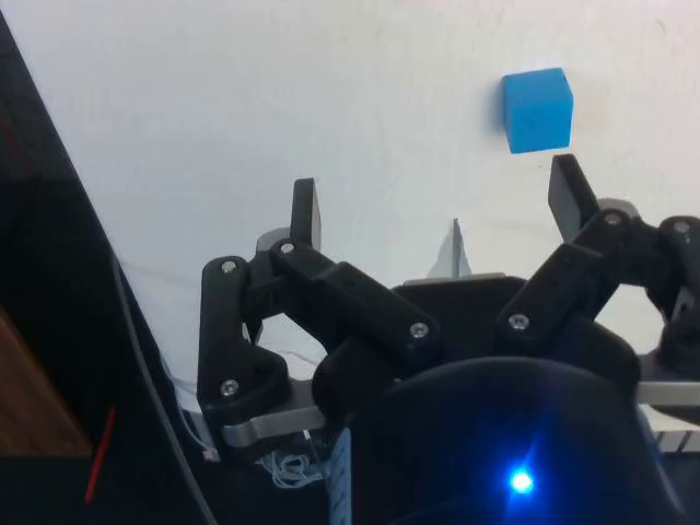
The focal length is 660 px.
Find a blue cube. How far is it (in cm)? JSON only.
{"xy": [538, 107], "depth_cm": 54.2}
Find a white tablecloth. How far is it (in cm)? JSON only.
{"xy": [275, 98], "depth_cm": 59.9}
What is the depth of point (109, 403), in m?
1.214
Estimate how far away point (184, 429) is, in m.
1.101
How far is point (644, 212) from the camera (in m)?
0.684
